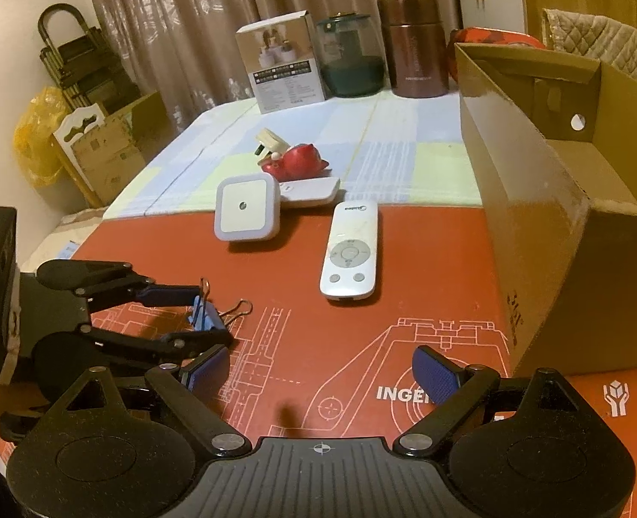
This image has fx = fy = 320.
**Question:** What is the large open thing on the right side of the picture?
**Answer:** A cardboard box

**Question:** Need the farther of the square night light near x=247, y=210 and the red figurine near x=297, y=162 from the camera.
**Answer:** the red figurine

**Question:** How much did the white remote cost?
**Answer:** The photo can't tell me that

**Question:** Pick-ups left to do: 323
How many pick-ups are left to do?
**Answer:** 323 pick-ups

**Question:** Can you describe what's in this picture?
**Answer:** Black gripper jaws with blue pads reach over a table with an orange-red mat and a pale checked cloth, holding a white remote, a binder clip, boxes and a brown flask.

